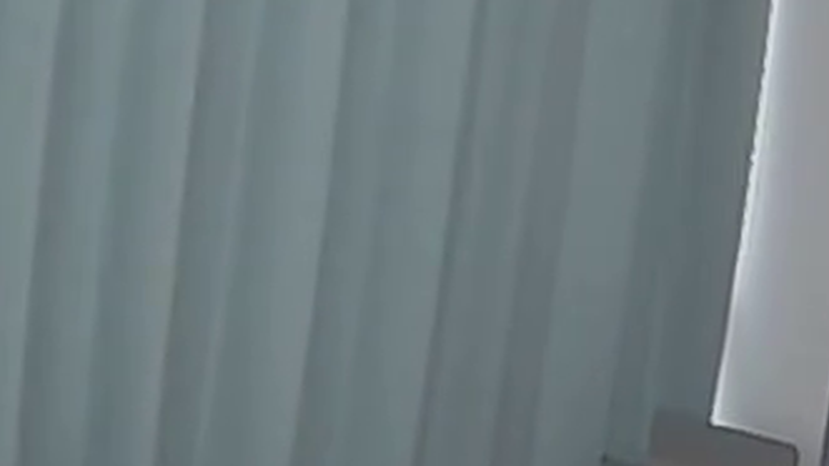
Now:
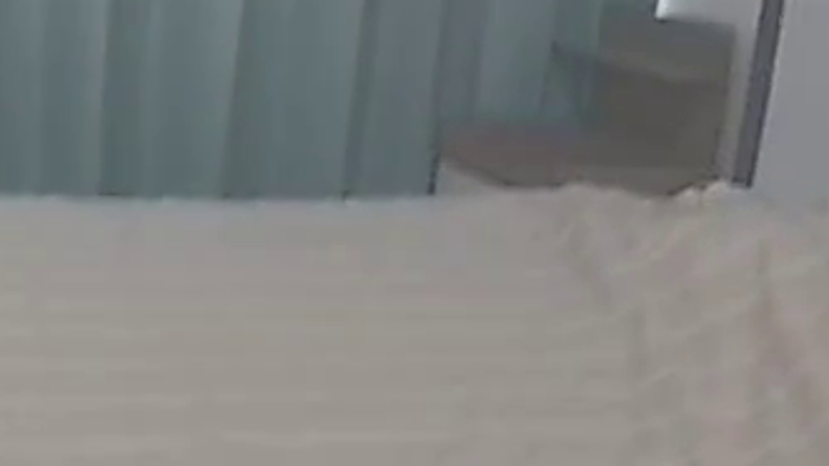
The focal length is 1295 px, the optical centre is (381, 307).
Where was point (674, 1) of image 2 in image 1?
[729, 413]
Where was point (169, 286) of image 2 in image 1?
out of view
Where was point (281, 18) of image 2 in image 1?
[332, 434]
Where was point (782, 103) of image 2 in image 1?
out of view
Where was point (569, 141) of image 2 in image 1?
out of view
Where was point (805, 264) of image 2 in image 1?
out of view
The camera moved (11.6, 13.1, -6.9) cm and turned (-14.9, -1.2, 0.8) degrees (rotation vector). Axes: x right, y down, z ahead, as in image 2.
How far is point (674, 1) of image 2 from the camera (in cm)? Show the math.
Same point in image 1: (729, 413)
Lens distortion: too large to triangulate
Depth ≈ 206.8 cm
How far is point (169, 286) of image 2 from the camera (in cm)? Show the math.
Same point in image 1: out of view, so can't triangulate
Depth ≈ 123.4 cm
